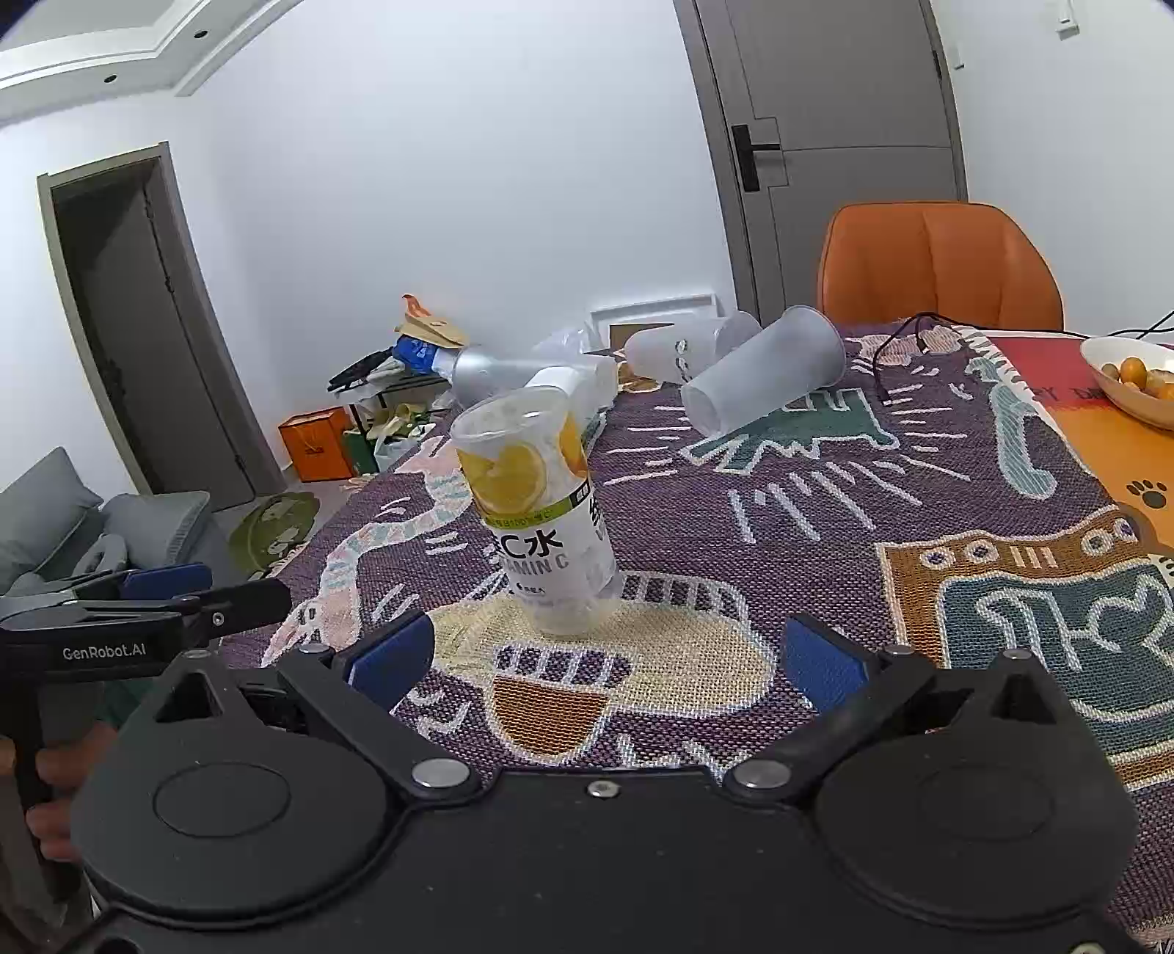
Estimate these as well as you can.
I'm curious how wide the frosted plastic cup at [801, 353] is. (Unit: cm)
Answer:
6.5
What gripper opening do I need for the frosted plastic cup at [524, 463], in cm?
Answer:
5.4
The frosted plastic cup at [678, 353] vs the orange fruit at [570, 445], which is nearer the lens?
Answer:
orange fruit
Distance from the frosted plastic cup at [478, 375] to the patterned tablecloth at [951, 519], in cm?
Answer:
48.9
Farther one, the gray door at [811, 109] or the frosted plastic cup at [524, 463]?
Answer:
gray door
